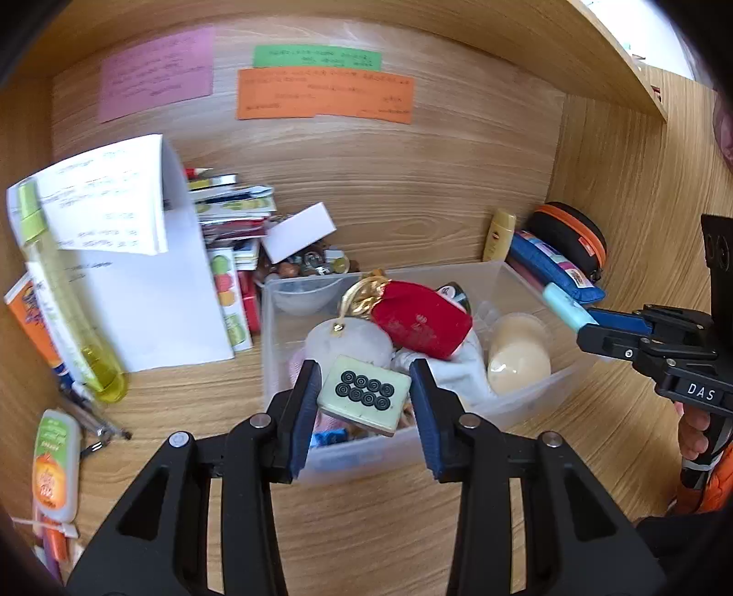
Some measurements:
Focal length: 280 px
Give me the width of the white paper located at (311, 224), please. 3 cm
What's the z-distance of the white paper located at (311, 224) from the camera? 27 cm
Measure the white paper located at (311, 224) for me, longest side. 7 cm
What is the Euclidean distance between the yellow bottle located at (500, 234) and the white paper located at (311, 224)? 30 cm
Camera distance of the yellow bottle located at (500, 234)? 40 cm
